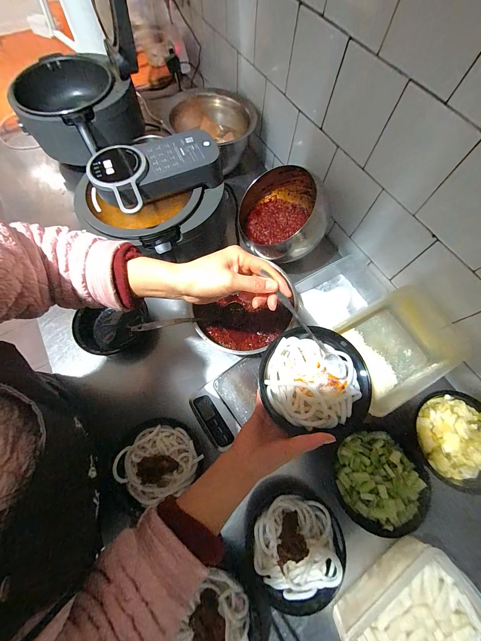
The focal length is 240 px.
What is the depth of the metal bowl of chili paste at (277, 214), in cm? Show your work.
Opposite edges: (283, 165), (283, 263)
Real size ≈ 23.7 cm
Size in the image = 263 − 165 = 98 px
Depth = focal length × real size ÷ size in the image = 240 × 23.7 ÷ 98 = 58.0 cm
